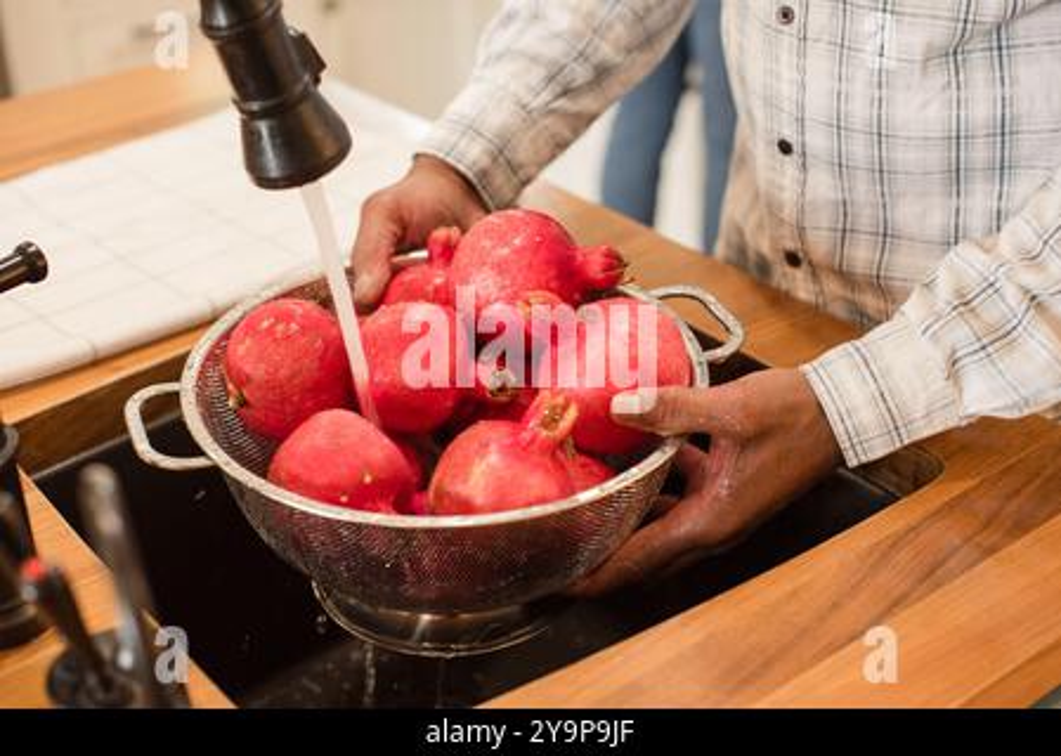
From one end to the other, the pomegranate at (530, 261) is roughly 4.3 inches.
